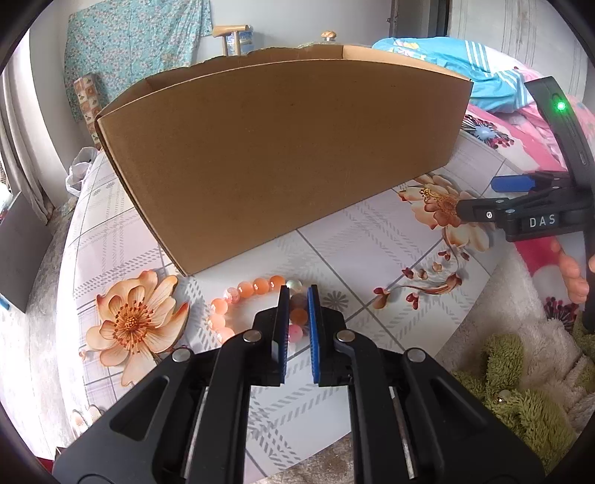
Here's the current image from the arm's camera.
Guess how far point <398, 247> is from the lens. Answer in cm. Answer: 15.4 cm
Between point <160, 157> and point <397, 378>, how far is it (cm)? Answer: 12.4 cm
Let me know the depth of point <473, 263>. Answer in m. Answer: 0.141 m
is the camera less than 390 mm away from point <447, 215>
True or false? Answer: True
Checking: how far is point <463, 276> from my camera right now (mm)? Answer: 134 mm
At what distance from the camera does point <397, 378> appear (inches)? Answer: 2.4 in
